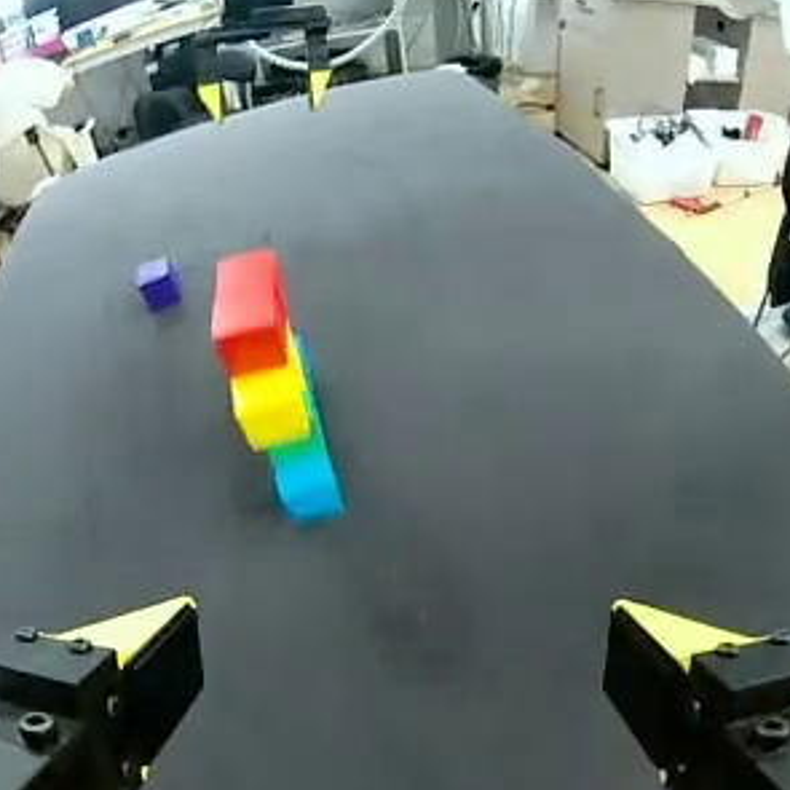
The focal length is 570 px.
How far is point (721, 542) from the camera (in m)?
0.277
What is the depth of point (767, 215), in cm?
176.8
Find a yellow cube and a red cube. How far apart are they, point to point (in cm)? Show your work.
Yellow cube: pixel (271, 403), depth: about 26.2 cm
Red cube: pixel (253, 322), depth: about 25.1 cm
Gap across the image: about 3.7 cm
Depth gap = 26.2 - 25.1 = 1.1 cm
Distance = sqrt(gap across the image^2 + depth gap^2) = sqrt(3.7^2 + 1.1^2) = 3.9 cm
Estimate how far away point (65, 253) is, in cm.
55.5
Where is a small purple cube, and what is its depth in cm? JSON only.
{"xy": [156, 282], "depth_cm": 43.9}
